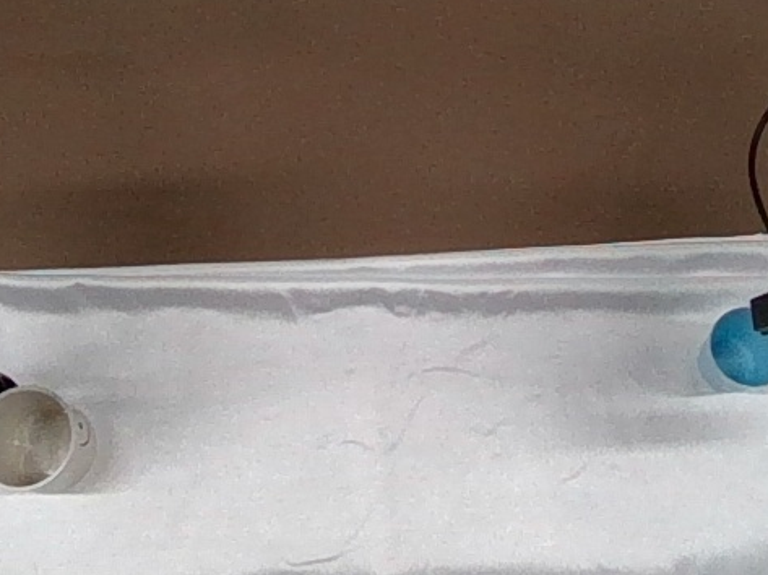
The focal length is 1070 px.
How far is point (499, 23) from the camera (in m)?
1.19
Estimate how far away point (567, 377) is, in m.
1.05
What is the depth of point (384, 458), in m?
1.03
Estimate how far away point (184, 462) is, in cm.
102.9
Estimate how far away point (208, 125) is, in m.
1.16
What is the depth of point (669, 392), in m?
1.04
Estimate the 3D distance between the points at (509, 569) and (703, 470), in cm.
20.8
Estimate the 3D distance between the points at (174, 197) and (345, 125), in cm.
19.6
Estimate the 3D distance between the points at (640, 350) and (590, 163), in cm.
20.5
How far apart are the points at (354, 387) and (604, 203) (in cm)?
32.1
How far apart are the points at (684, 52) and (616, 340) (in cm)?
33.5
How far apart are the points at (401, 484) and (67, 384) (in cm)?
34.4
